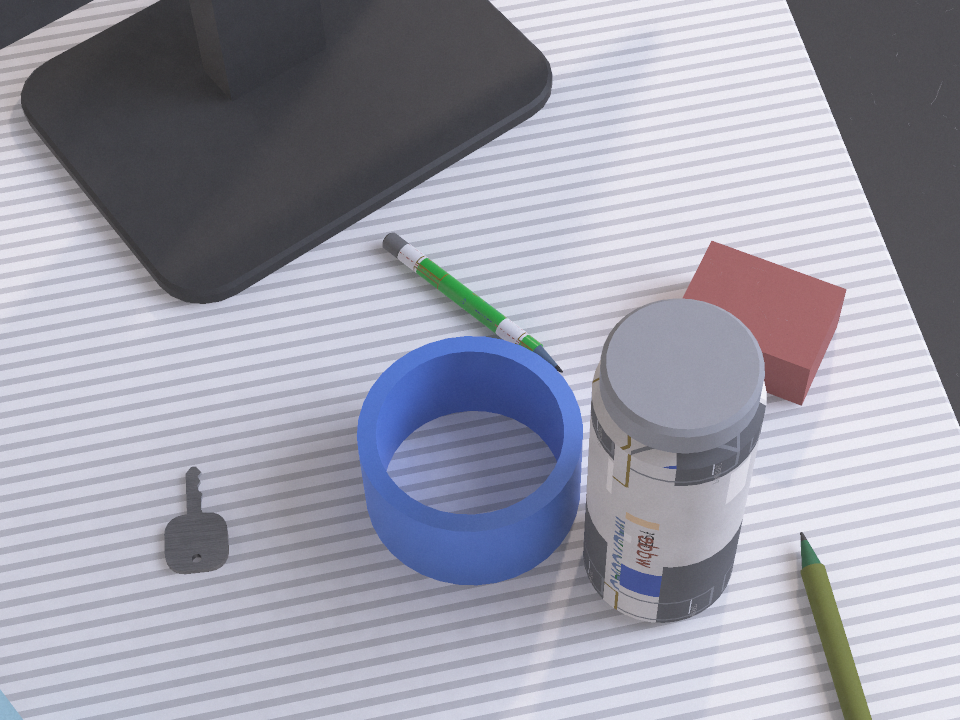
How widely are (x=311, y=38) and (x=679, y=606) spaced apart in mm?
340

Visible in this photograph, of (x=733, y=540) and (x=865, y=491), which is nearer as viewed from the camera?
(x=733, y=540)

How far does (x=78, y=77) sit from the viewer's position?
0.915 m

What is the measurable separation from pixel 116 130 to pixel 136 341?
115 millimetres

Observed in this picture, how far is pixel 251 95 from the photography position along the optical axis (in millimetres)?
906

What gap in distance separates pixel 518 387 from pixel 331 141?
17.3cm

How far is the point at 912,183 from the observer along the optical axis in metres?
1.854

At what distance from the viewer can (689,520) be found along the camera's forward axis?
0.684 meters

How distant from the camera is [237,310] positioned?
2.794 ft

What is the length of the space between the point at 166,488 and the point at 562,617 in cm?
17.8

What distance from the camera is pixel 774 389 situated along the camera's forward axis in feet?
2.682

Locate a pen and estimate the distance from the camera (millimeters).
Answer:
(463,296), 843 millimeters

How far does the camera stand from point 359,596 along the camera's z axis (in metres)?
0.774

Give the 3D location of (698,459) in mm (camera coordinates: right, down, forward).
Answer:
(75, 34, 651)

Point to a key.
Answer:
[196, 534]

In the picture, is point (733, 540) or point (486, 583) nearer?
point (733, 540)

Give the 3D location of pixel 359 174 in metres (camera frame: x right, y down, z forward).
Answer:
(-0.056, -0.087, 0.879)

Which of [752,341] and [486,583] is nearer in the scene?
[752,341]

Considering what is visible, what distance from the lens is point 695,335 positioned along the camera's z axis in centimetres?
65.7
